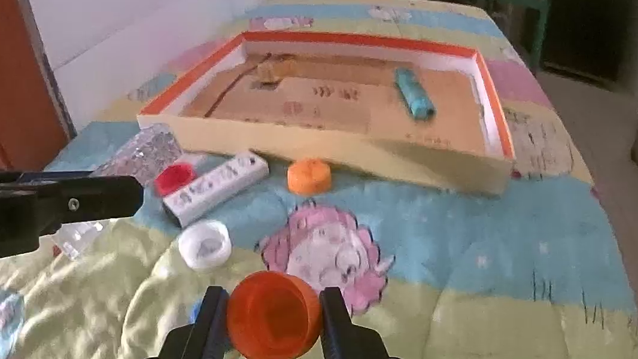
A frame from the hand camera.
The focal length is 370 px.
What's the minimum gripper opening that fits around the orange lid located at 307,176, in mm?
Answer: 29 mm
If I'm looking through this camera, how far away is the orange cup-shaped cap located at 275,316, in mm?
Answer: 106 mm
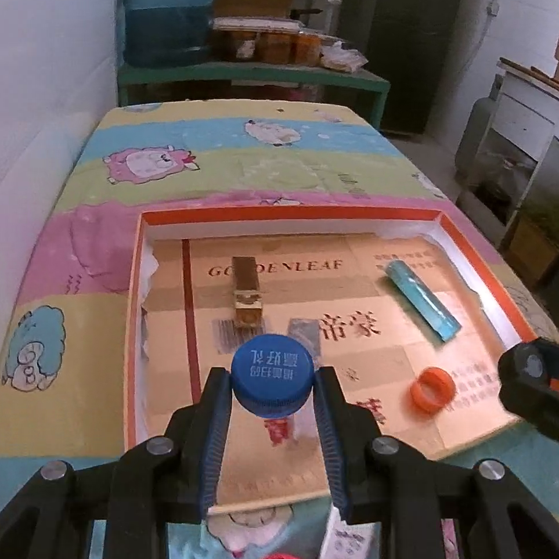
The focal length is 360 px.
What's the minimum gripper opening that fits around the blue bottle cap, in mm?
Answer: 28 mm
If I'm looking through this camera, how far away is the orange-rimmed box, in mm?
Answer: 310 mm
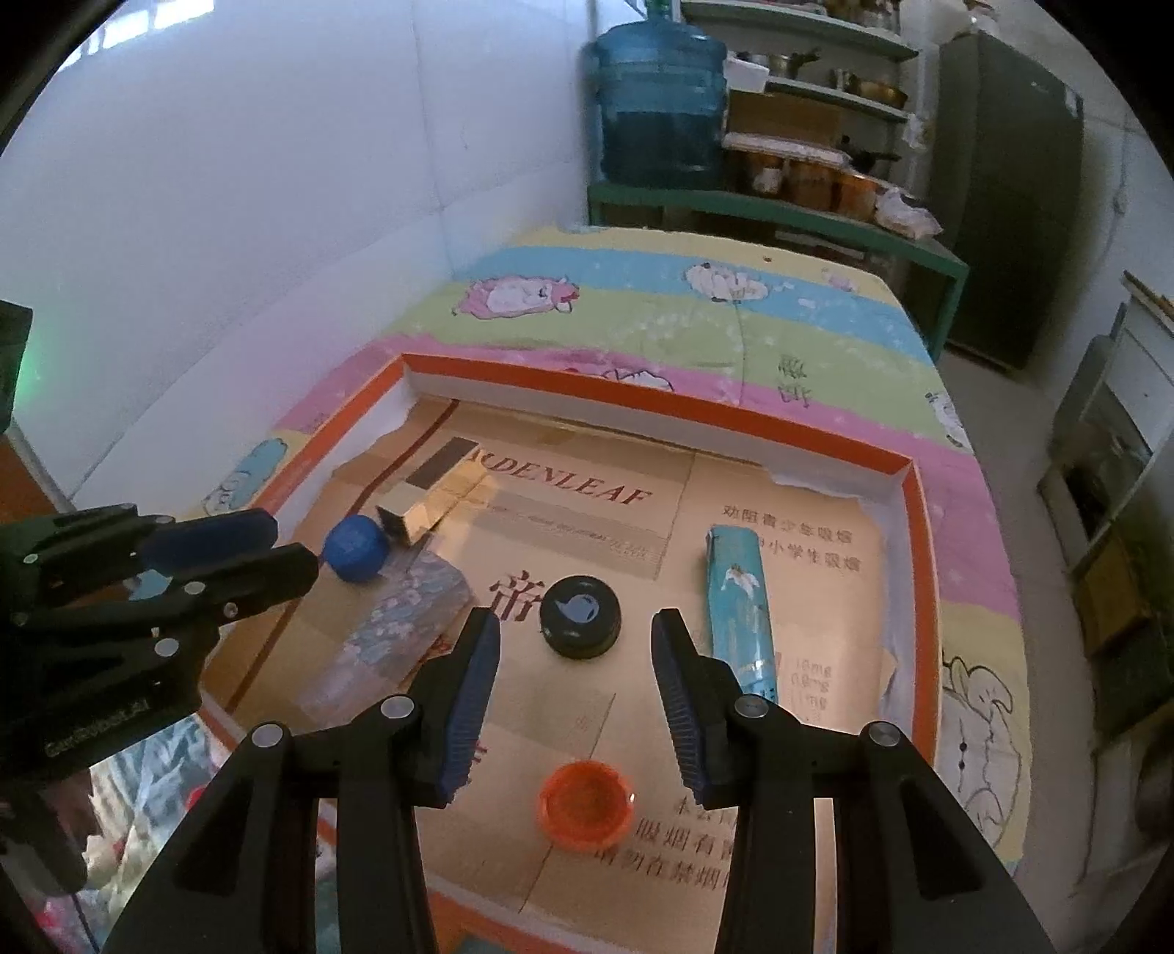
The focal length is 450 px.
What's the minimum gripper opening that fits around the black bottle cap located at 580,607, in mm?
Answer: 29 mm
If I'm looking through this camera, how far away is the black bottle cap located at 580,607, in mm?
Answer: 159 mm
